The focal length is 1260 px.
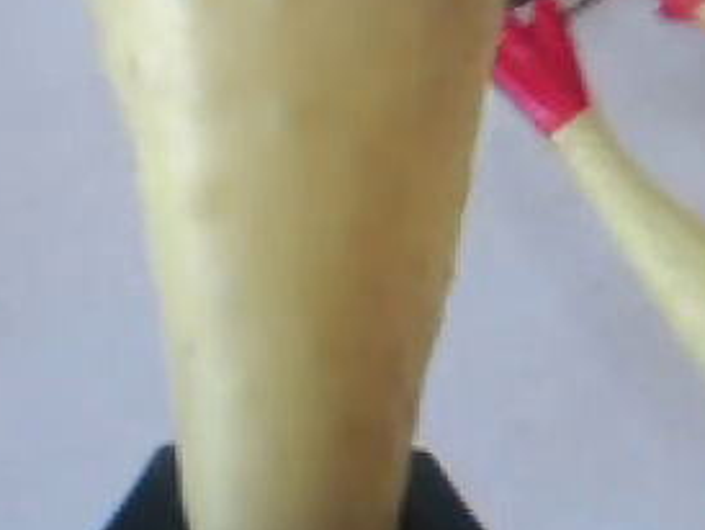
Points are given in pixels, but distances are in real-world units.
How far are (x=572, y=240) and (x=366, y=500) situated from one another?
1.002 feet

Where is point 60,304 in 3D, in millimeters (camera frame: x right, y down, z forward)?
(-108, 15, 463)

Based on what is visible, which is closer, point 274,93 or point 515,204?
point 274,93

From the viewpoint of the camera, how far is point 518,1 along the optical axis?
1.163 feet

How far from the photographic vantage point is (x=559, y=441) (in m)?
0.38

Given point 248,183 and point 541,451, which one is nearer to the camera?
point 248,183

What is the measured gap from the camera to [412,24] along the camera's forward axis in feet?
0.27

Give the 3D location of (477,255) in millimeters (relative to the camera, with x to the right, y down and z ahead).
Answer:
(39, -3, 400)

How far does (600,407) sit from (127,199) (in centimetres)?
18.8

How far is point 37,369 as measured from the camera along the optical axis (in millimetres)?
462

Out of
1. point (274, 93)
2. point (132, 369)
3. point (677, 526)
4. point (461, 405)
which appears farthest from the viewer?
point (132, 369)

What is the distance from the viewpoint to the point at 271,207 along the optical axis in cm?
8.4

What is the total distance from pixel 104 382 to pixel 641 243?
23.4cm

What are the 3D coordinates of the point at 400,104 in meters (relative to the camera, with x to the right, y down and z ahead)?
(0.003, -0.011, 0.084)

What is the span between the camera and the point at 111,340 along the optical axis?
1.481 ft

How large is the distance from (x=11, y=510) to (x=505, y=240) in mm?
204

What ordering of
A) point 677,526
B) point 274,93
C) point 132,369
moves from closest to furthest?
1. point 274,93
2. point 677,526
3. point 132,369

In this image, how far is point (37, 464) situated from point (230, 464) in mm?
384

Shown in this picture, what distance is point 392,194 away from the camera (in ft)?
0.28

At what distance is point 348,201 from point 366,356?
0.01m

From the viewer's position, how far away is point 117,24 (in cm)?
8.4

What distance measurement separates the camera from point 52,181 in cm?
47.6

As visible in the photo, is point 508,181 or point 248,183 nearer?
point 248,183
